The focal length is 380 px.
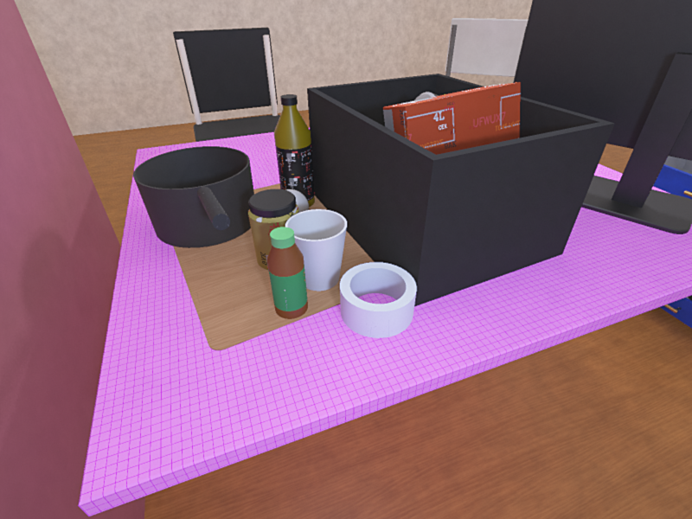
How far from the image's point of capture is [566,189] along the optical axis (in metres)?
0.55

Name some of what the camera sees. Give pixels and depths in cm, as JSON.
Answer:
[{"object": "bottle", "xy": [294, 150], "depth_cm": 71.4}, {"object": "pot", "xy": [184, 206], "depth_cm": 62.6}]

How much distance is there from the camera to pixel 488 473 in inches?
38.11

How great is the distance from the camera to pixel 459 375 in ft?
1.55

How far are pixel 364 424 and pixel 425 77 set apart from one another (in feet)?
2.96

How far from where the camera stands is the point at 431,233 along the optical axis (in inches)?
18.96

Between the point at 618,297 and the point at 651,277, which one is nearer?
the point at 618,297

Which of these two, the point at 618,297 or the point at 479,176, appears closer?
the point at 479,176

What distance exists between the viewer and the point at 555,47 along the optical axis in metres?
0.76

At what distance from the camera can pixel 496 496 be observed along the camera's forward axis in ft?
3.04

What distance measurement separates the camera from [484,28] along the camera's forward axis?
6.728 feet

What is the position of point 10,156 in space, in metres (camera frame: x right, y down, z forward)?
(-0.593, -0.181, 0.672)

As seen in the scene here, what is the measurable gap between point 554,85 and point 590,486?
95.3 centimetres

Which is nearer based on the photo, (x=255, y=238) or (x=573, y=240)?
(x=255, y=238)

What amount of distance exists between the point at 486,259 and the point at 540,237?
105 millimetres

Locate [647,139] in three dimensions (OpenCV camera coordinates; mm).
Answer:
(561, -223, 708)

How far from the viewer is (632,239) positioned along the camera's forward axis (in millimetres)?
690

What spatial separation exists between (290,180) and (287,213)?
0.21 m
